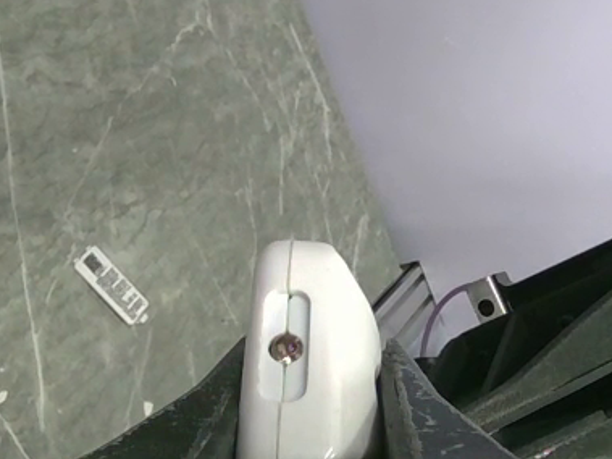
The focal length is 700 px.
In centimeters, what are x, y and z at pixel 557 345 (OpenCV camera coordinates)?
(6.4, 2.9, 17.2)

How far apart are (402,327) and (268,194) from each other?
25.5 cm

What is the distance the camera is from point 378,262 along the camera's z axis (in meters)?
0.801

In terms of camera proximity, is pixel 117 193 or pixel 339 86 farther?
pixel 339 86

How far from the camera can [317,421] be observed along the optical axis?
97 millimetres

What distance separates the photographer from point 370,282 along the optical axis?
0.775m

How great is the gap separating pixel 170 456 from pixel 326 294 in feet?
0.116

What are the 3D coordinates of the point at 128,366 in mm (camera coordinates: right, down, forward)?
(-119, 93, 476)

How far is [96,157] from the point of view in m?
0.500

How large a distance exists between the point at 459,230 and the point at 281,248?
74.1 cm

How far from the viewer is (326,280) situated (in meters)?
0.109

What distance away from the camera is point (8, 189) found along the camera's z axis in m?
0.438

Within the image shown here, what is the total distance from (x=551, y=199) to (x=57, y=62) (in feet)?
1.730

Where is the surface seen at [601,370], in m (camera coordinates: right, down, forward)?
(0.075, 0.036, 0.169)

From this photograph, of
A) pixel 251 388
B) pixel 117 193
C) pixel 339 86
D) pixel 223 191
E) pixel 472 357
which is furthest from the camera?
pixel 339 86

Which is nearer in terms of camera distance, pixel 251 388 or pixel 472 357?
pixel 251 388

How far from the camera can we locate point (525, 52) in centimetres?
72.9

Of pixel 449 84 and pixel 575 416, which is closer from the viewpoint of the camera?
pixel 575 416

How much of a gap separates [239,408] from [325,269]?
0.025 m

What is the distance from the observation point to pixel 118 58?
1.777ft

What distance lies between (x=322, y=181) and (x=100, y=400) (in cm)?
36.3

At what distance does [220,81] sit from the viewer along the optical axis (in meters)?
0.637

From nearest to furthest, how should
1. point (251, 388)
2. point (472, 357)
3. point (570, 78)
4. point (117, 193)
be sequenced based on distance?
point (251, 388)
point (472, 357)
point (117, 193)
point (570, 78)
